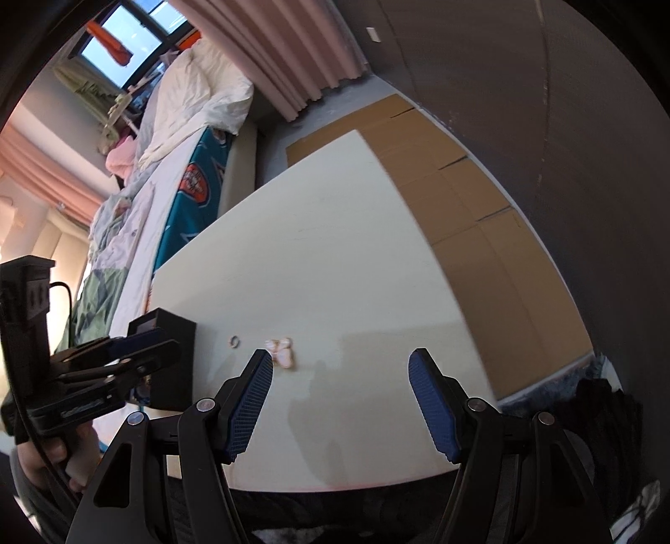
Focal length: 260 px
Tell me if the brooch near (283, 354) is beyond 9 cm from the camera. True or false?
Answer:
true
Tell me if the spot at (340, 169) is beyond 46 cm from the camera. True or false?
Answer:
false
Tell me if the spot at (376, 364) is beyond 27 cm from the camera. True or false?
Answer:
false
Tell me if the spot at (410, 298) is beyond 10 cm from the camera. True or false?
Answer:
true
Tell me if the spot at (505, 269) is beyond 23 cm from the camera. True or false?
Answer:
true
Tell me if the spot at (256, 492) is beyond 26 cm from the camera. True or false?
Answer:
false
